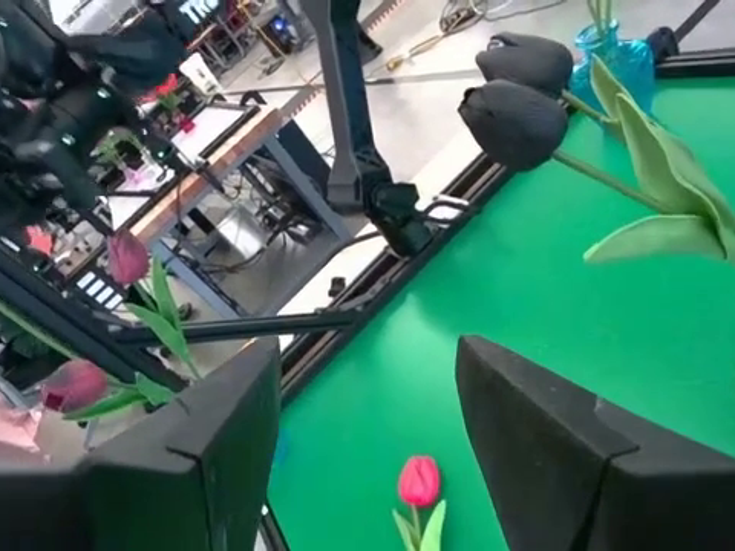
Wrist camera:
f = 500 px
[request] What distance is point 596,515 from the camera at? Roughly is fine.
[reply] About 3 inches
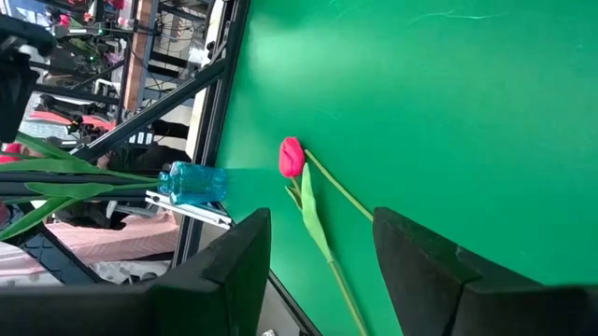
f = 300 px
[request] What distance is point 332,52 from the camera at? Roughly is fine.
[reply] About 12 inches
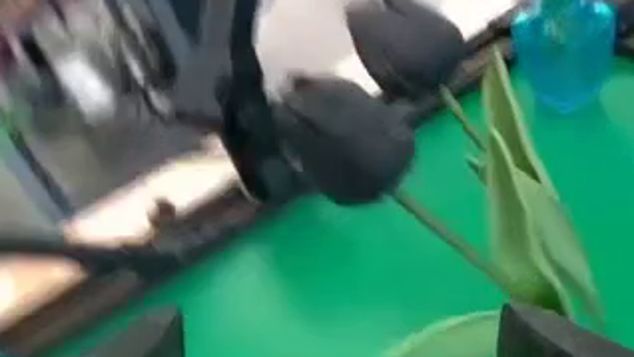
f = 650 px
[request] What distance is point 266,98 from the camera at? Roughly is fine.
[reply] About 24 inches
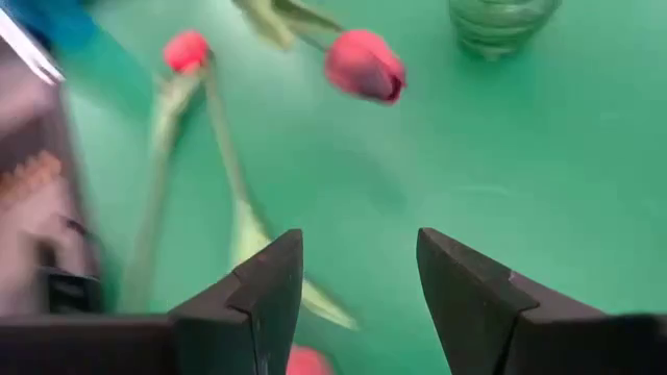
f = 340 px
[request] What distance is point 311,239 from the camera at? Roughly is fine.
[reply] About 9 inches
